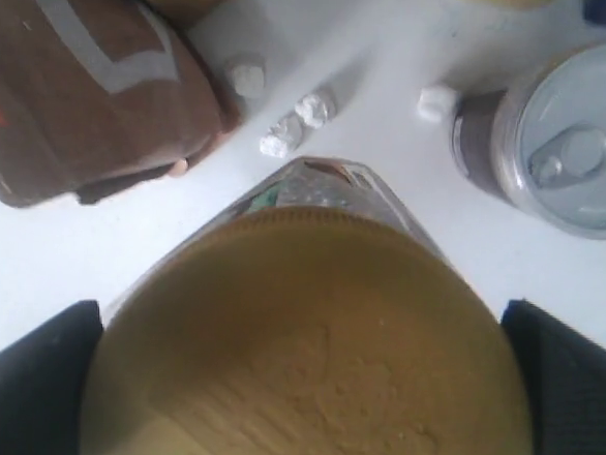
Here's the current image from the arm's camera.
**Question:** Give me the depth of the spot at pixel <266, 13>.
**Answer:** 30.9cm

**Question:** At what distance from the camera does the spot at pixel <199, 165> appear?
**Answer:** 33.1cm

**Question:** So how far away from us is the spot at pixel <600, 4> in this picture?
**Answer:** 28.3cm

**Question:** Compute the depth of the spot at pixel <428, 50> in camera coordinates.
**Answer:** 30.5cm

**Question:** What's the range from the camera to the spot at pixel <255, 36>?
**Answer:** 31.2cm

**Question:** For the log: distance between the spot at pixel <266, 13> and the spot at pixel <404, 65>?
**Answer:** 9.1cm

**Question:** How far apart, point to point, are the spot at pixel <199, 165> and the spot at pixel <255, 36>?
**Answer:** 9.0cm

